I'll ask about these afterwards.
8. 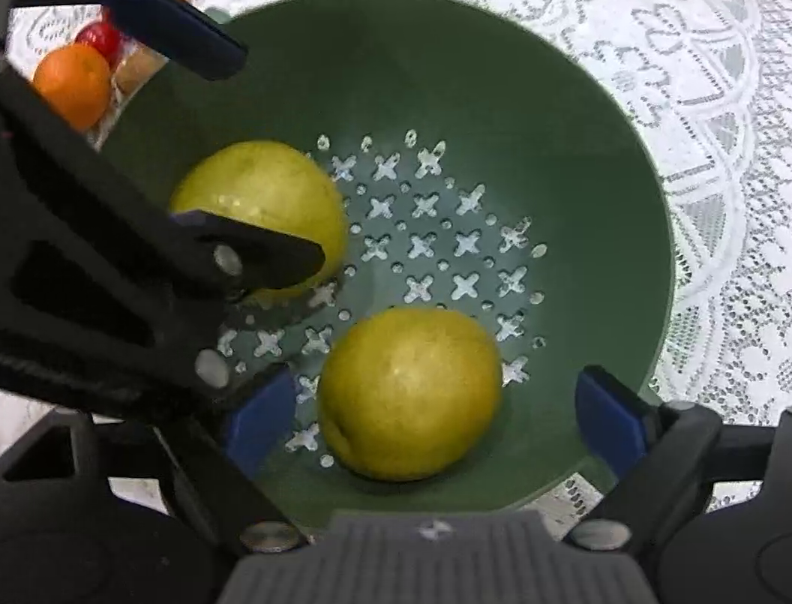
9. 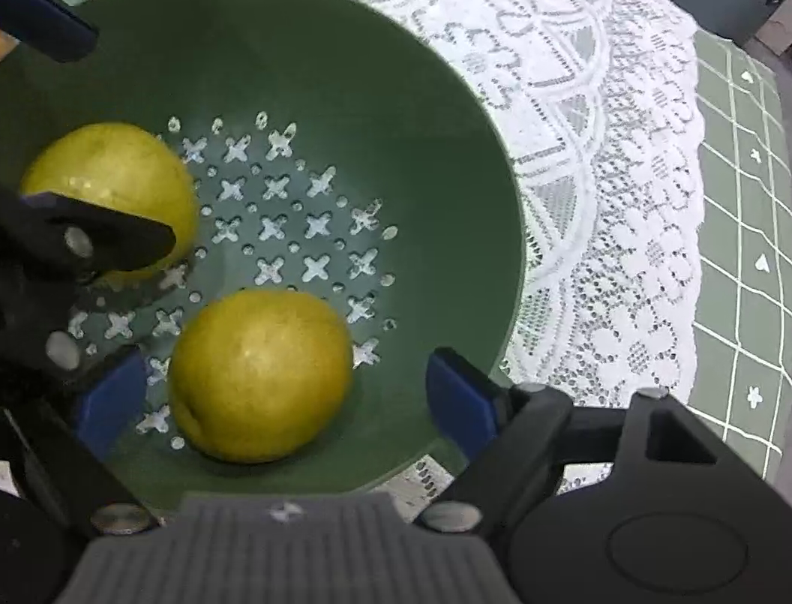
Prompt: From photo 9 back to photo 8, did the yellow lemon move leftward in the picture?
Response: no

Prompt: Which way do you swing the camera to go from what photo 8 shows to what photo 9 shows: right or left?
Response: right

